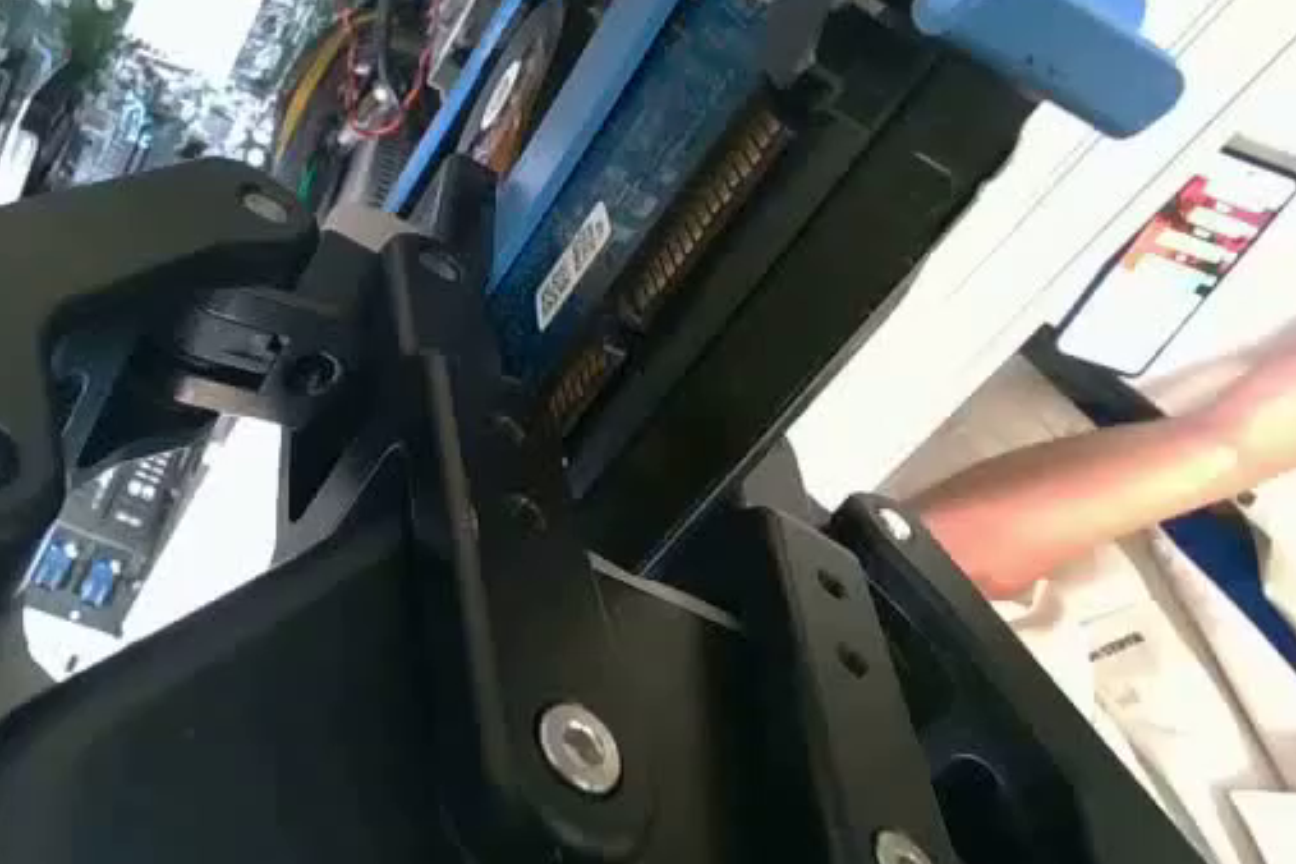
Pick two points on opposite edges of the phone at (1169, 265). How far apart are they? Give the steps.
Real size ≈ 15.7 cm
Edge pixels: (1093, 361), (1253, 162)
Apparent size = √((1253 − 1093)² + (361 − 162)²) = 255 px
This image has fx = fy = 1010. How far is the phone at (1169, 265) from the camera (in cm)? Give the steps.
Distance from the camera = focal length × real size / apparent size = 1010 × 15.7 / 255 = 62.2 cm
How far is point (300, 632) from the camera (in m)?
0.070
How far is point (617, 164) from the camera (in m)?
0.124
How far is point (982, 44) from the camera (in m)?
0.086
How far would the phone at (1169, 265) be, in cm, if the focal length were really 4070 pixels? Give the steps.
Distance from the camera = focal length × real size / apparent size = 4070 × 15.7 / 255 = 250.6 cm
